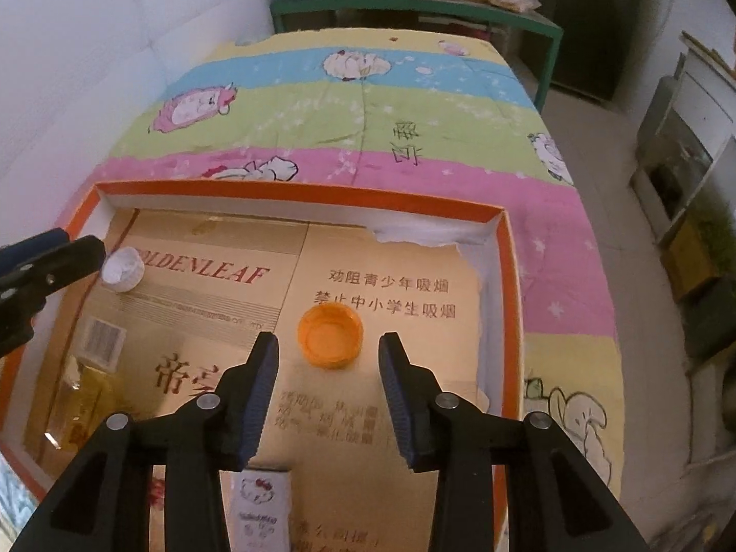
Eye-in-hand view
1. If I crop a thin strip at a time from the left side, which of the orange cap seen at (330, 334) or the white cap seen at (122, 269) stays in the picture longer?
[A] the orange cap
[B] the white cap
A
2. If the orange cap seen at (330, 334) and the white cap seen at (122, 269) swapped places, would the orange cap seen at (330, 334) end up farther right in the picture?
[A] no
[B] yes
A
